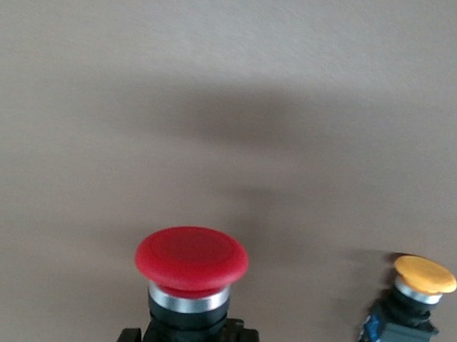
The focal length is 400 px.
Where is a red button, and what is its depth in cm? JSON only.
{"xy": [191, 261], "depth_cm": 13.3}
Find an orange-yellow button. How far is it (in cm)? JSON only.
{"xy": [425, 276], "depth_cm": 25.2}
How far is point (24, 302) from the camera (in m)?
0.32
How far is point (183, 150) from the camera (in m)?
0.27
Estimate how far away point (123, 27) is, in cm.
24.6
